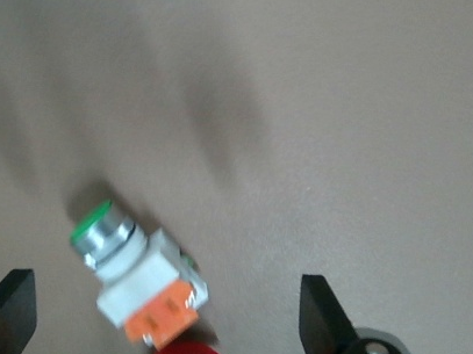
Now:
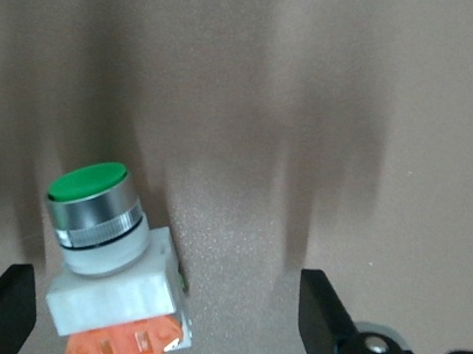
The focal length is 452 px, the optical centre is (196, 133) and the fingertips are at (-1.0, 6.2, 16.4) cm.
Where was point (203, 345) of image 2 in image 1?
[221, 297]
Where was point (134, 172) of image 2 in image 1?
[120, 204]
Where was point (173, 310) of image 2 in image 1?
[178, 275]
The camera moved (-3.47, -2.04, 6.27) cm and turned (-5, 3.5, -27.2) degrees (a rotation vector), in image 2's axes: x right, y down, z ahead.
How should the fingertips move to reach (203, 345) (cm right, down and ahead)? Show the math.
Same point in image 1: (221, 297)
Lens distortion: small
With the camera's turn undone = (221, 297) rotated by (5, -3.5, 27.2) degrees = (127, 243)
Disparity in y = 243 - 345 = -102 px
Pixels from centre = 243 - 133 = 110 px
Depth = (focal length * move down - pixels from centre * move ahead) / disparity = (452 * (-2.04) - 110 * 6.27) / (-102) = (-922.08 - 689.7) / (-102) = -1611.78 / (-102) = 15.8 cm
Right of the camera = (x - centre x) * depth / focal length = (203 - 196) * 15.8 / 452 = 0.2 cm
Down from the camera = (y - centre y) * depth / focal length = (345 - 133) * 15.8 / 452 = 7.4 cm
Offset = (right, down, depth) - fingertips = (0.2, 7.4, 15.8) - (-1.0, 6.2, 16.4) = (1.2, 1.2, -0.6) cm
Between the fingers? maybe
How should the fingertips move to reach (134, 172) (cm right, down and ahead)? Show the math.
Same point in image 1: (120, 204)
Lens distortion: small
With the camera's turn undone = (120, 204) rotated by (5, -3.5, 27.2) degrees = (78, 117)
Disparity in x = 78 - 134 = -56 px
Pixels from centre = 78 - 196 = -118 px
Depth = (focal length * move right - pixels from centre * move ahead) / disparity = (452 * (-3.47) - (-118) * 6.27) / (-56) = (-1568.44 - (-739.86)) / (-56) = -828.58 / (-56) = 14.8 cm
Right of the camera = (x - centre x) * depth / focal length = (134 - 196) * 14.8 / 452 = -2.0 cm
Down from the camera = (y - centre y) * depth / focal length = (172 - 133) * 14.8 / 452 = 1.3 cm
Offset = (right, down, depth) - fingertips = (-2.0, 1.3, 14.8) - (-1.0, 6.2, 16.4) = (-1.0, -4.9, -1.6) cm
Between the fingers? no
